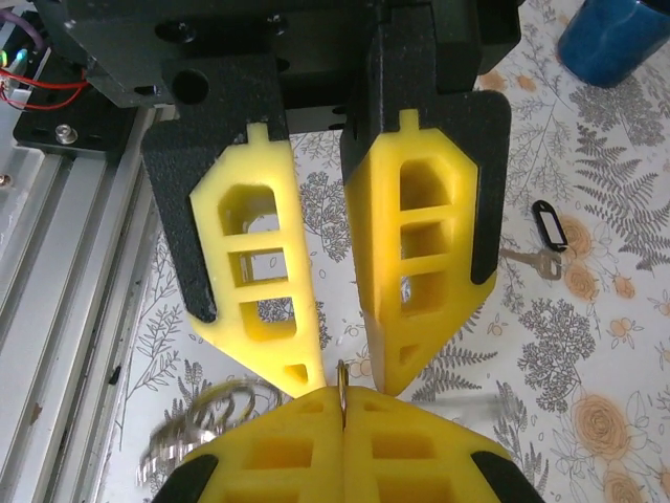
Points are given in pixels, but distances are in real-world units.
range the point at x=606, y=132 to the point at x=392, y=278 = 0.428m
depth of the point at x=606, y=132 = 0.406m
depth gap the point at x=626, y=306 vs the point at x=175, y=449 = 0.095m
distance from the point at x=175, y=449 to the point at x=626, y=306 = 0.339m
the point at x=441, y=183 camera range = 0.088m
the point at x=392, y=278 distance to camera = 0.088m
